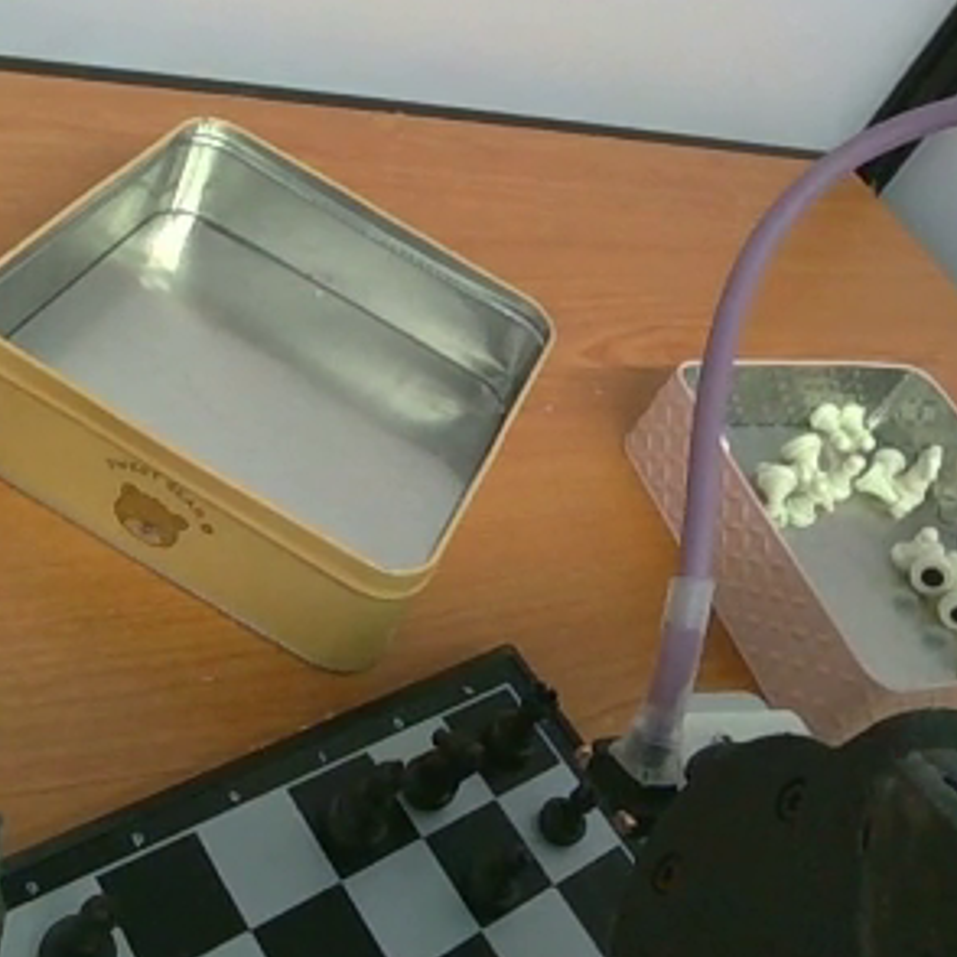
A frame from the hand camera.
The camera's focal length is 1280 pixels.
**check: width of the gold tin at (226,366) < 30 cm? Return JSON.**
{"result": true}

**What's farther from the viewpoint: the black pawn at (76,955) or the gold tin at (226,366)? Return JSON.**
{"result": "gold tin"}

